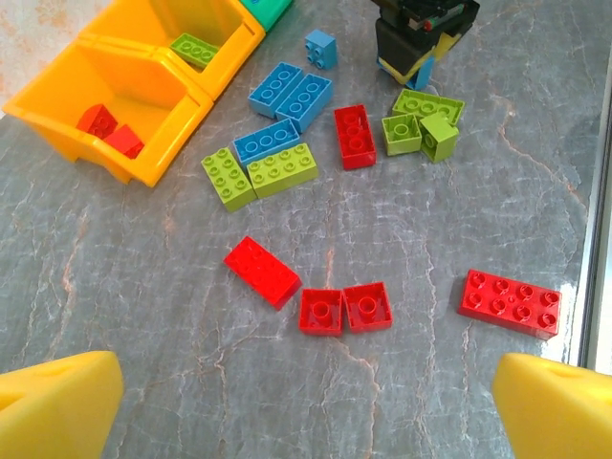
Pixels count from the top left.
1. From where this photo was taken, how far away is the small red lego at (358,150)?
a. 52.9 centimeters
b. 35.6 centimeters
b
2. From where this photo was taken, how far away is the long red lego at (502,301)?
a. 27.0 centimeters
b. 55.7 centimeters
a
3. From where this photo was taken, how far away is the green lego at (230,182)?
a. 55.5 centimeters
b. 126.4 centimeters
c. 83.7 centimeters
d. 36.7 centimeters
d
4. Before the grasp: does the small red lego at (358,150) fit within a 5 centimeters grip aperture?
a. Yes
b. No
a
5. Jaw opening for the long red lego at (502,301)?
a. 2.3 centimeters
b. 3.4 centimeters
b
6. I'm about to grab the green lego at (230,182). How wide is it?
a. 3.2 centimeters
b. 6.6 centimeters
a
